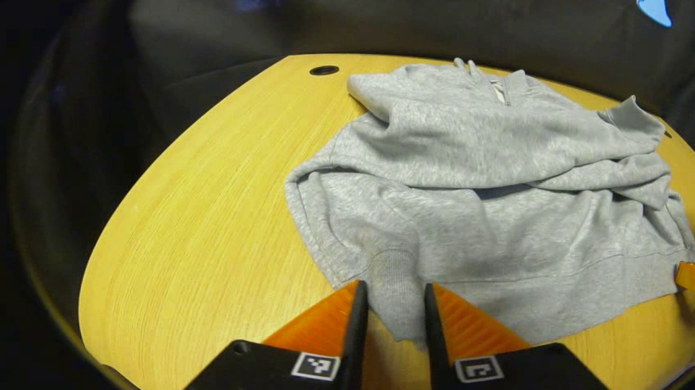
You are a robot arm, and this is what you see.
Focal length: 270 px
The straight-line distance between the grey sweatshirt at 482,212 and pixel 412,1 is 48 centimetres.
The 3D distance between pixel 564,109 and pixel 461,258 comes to 30 centimetres.
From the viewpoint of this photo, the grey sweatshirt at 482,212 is 16 centimetres away.
